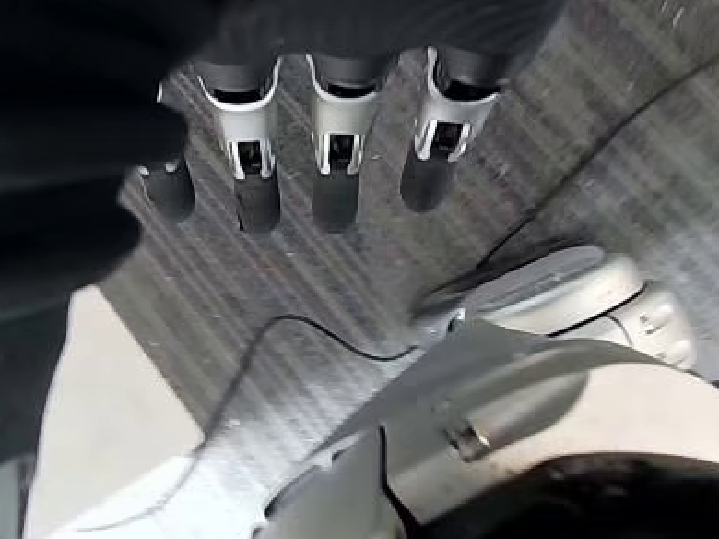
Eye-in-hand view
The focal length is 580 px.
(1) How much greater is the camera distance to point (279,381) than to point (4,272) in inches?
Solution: 25.8 inches
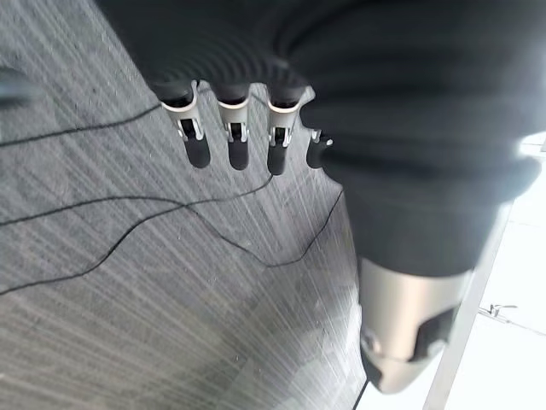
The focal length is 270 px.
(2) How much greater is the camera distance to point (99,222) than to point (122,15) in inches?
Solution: 23.9 inches
